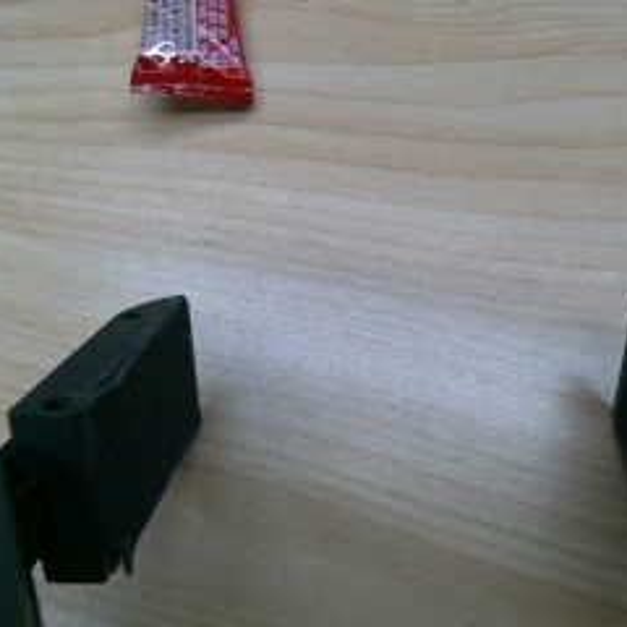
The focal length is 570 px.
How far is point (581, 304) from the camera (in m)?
0.114
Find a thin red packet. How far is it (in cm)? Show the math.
Pixel: (189, 66)
Endpoints: (139, 53), (241, 53)
Size in pixels = 241 - 139 = 102 px
True size ≈ 2.3 cm
Distance = focal length * true size / size in pixels = 570 * 2.3 / 102 = 12.9 cm
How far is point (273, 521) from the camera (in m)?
0.095
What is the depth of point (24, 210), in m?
0.123
